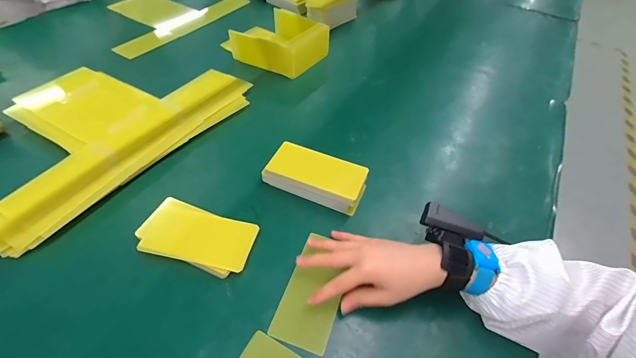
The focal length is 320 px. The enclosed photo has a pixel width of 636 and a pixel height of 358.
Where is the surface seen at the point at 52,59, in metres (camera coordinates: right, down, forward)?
(-0.713, -0.320, 0.859)

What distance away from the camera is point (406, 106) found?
65.5 centimetres

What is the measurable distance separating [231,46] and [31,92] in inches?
14.82

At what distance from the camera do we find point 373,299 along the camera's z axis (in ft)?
1.16

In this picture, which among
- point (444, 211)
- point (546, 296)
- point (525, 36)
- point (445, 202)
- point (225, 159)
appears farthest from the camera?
point (525, 36)

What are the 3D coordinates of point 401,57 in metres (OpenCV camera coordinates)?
(0.204, -0.297, 0.780)

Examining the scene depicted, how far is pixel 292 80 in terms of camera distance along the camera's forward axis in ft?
2.31

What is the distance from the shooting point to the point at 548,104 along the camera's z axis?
2.185 ft

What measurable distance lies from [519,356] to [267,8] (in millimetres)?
1002

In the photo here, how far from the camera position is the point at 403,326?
1.220ft

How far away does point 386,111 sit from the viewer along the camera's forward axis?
642mm

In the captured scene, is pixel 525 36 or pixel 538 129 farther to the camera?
pixel 525 36

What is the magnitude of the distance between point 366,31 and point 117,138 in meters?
0.67

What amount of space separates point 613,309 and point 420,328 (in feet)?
0.63

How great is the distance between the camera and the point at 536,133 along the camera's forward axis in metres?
0.59

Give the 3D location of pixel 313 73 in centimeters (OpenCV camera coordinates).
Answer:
(-1.1, -24.1, 72.9)

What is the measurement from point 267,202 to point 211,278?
13.5 centimetres

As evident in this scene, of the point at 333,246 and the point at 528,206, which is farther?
the point at 528,206

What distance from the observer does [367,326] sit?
14.48 inches

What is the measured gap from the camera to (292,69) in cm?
68.7

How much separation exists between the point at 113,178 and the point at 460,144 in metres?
0.58

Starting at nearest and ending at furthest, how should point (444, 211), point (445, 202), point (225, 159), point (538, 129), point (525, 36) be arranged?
point (444, 211) < point (445, 202) < point (225, 159) < point (538, 129) < point (525, 36)

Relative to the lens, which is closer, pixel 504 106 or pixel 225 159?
pixel 225 159
